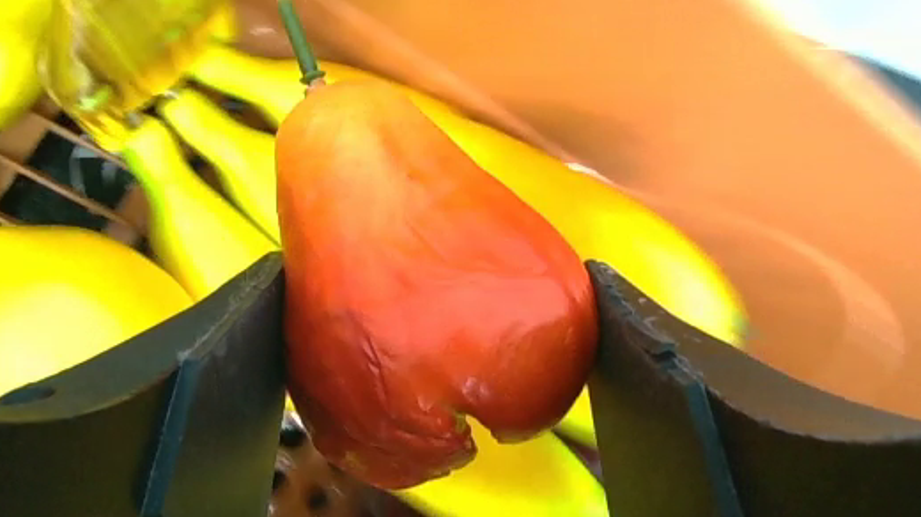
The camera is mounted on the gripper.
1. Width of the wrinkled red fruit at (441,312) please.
5.3cm
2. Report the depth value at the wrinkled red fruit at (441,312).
11.0cm
